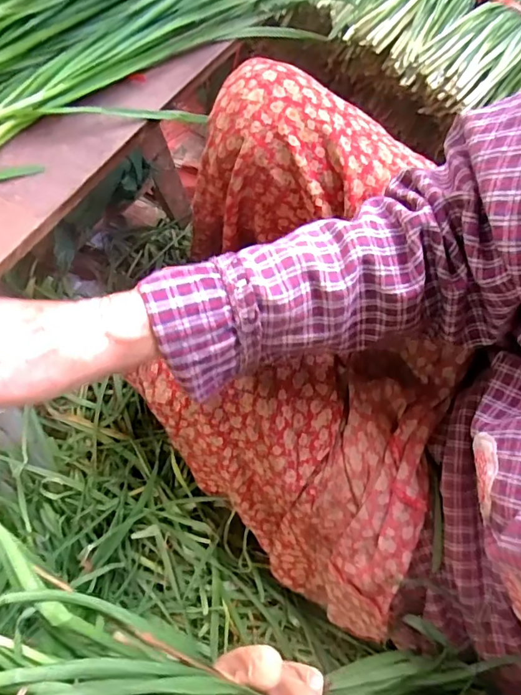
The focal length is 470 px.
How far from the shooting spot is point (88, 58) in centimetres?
43.6

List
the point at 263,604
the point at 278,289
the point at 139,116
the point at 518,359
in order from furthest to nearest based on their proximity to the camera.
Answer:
1. the point at 263,604
2. the point at 139,116
3. the point at 518,359
4. the point at 278,289

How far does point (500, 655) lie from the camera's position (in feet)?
0.989

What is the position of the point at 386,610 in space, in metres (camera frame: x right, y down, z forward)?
(0.102, 0.205, 0.364)

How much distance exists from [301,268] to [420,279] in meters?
0.071

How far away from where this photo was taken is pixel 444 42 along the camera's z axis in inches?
20.61

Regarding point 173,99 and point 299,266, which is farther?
point 173,99

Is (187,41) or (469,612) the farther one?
(187,41)

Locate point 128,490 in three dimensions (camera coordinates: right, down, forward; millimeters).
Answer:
(-146, 165, 560)

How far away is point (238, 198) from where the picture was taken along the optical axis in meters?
0.398

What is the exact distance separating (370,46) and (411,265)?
429 millimetres

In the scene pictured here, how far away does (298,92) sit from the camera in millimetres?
348

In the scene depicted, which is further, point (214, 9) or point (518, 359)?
point (214, 9)

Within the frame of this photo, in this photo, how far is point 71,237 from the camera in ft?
1.986

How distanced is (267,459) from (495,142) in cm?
28.0

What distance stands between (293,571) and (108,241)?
593 mm

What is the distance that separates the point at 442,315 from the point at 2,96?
1.341 ft

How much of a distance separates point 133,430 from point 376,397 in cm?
31.9

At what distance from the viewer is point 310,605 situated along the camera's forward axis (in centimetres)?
50.7

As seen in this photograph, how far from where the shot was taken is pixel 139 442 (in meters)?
0.568

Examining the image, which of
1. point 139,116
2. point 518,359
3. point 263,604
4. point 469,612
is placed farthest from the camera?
point 263,604

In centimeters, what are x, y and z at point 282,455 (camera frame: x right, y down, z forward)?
(2.1, 8.5, 36.8)

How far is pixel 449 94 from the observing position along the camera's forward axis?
0.516m
